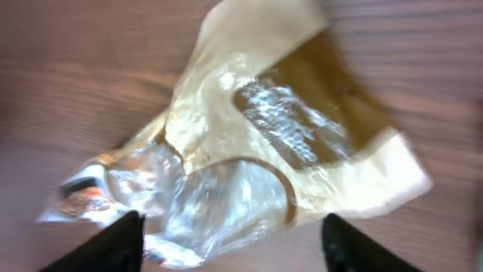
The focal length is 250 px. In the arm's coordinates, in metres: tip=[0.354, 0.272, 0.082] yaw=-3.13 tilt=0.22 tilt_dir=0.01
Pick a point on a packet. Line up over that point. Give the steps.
Packet: pixel (274, 148)
Going straight down, the gripper lands at: (266, 137)
Offset right in the image ≈ 0.005 m
Offset up in the image ≈ -0.008 m
Image right, in the arm's axes = (cos(yaw), sin(yaw)) = (cos(-3.13), sin(-3.13)) = (-1.000, -0.012)
Image up, in the arm's axes = (-sin(yaw), cos(yaw)) = (0.012, -1.000)
Move = offset right · image right + offset up · image up = 0.005 · (-1.000, -0.012) + (-0.008) · (0.012, -1.000) = (-0.005, 0.008) m
Target = tip + move = (0.354, 0.272) + (-0.005, 0.008) = (0.349, 0.280) m
Distance to move = √((-0.005)² + 0.008²) = 0.009 m
Lined up before moving (within 0.02 m)? 0.009 < 0.02, so yes
